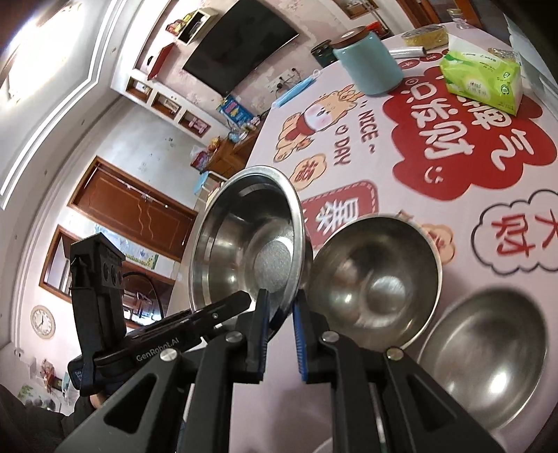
Operator: Figure out whether the spot at pixel <257, 124> or the spot at pixel <299, 75> is nearer the camera. Use a full sentence.
Robot: The nearer to the camera, of the spot at pixel <299, 75> and the spot at pixel <257, 124>, is the spot at pixel <299, 75>.
Operator: Figure out whether the spot at pixel <224, 246> or the spot at pixel <316, 59> is nearer the camera. Use a full sentence.
Robot: The nearer to the camera, of the spot at pixel <316, 59> and the spot at pixel <224, 246>, is the spot at pixel <224, 246>.
Operator: Figure out whether the spot at pixel <327, 89> or the spot at pixel <192, 295> is nearer the camera. Use a full sentence.
Robot: The nearer to the camera, of the spot at pixel <192, 295> and the spot at pixel <327, 89>, is the spot at pixel <192, 295>.
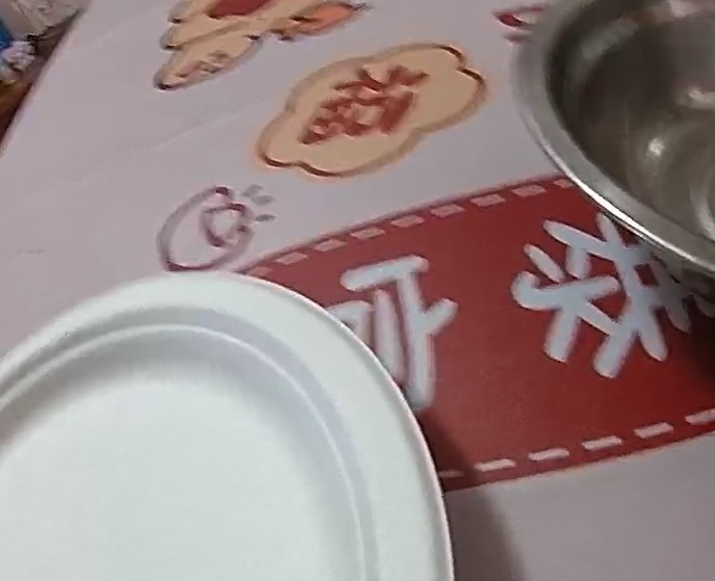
Operator: Figure out whether the spot at pixel <490, 209> or the spot at pixel <414, 374> is nearer the camera. Use a full sentence.
Robot: The nearer to the camera, of the spot at pixel <414, 374> and the spot at pixel <490, 209>, is the spot at pixel <414, 374>.
Operator: Figure out whether the spot at pixel <311, 423> or the spot at pixel <363, 264> is nearer the camera. Use a full sentence.
Robot: The nearer to the camera, of the spot at pixel <363, 264> and the spot at pixel <311, 423>, is the spot at pixel <311, 423>.
Operator: Figure out whether the spot at pixel <158, 168> or the spot at pixel <126, 319> is nearer the camera. Use a full sentence.
Robot: The nearer to the camera, of the spot at pixel <126, 319> and the spot at pixel <158, 168>, is the spot at pixel <126, 319>.
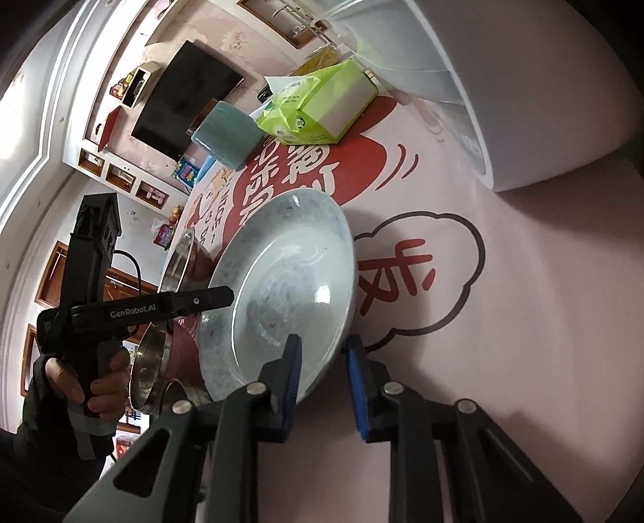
Operator: Figure out whether the spot at pixel <244, 100> or the spot at pixel <459, 390> is nearer the camera. Use a full sentence.
Robot: The nearer to the camera, of the spot at pixel <459, 390> and the spot at pixel <244, 100>, is the spot at pixel <459, 390>.
Operator: Figure out whether the spot at pixel <331, 93> or the spot at pixel <286, 183> is nearer the camera. Use a full sentence.
Robot: The nearer to the camera, of the spot at pixel <286, 183> and the spot at pixel <331, 93>, is the spot at pixel <331, 93>.
Operator: Figure out whether the spot at pixel <299, 275> or the spot at pixel <500, 149> is nearer the camera. Use a full sentence.
Robot: The nearer to the camera, of the spot at pixel <500, 149> and the spot at pixel <299, 275>, is the spot at pixel <500, 149>.
